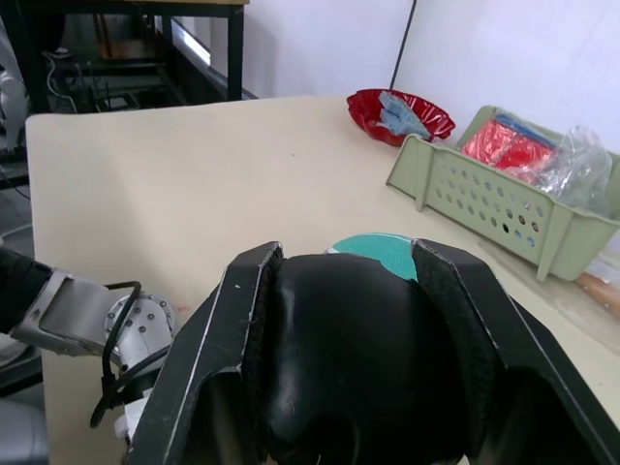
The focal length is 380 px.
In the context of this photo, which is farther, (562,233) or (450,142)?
(450,142)

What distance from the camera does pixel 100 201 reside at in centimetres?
54.2

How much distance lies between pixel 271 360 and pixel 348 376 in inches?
0.55

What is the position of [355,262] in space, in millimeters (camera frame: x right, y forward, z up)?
(10, 85, -7)

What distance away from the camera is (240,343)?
0.06 metres

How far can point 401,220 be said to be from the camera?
597 mm

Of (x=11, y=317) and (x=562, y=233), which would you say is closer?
(x=11, y=317)

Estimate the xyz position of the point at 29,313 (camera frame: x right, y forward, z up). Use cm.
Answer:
(-21.3, 28.3, -6.5)

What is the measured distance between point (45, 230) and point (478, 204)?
1.988 ft

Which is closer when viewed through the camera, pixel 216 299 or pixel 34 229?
pixel 216 299

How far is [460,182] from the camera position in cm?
56.6

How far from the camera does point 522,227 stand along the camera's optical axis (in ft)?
1.73

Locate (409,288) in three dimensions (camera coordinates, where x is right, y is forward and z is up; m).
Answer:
(0.022, 0.083, -0.013)

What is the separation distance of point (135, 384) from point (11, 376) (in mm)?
882

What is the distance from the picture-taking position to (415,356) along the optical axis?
0.07 meters

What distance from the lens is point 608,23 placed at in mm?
676

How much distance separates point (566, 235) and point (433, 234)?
173 millimetres

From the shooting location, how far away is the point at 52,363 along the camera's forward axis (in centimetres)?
35.5

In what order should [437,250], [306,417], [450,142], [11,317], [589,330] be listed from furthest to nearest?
[450,142] > [589,330] > [11,317] > [437,250] > [306,417]

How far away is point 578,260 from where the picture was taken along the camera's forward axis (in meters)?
0.49

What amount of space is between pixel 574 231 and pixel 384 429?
0.53 metres

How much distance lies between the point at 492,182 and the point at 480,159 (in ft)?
0.59

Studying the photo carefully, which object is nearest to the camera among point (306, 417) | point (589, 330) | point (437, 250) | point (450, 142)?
point (306, 417)
